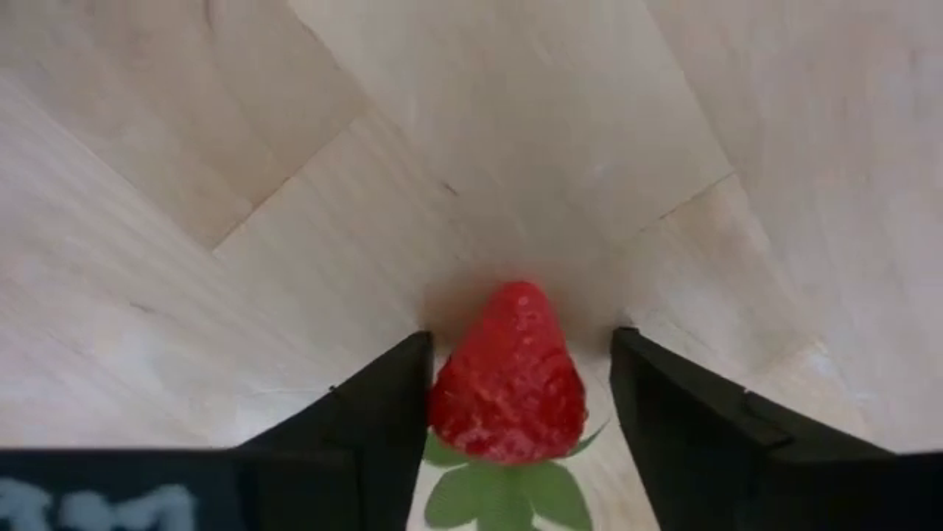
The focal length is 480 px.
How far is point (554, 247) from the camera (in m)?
0.10
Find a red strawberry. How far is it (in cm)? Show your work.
Position in the image: (509, 393)
Opposite edges: (474, 456), (560, 331)
Size in the image = √((560 - 474)² + (456 - 331)²) = 152 px
True size ≈ 3.1 cm
Depth = focal length · true size / size in the image = 480 · 3.1 / 152 = 9.8 cm
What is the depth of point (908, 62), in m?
0.08
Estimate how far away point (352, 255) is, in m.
0.10
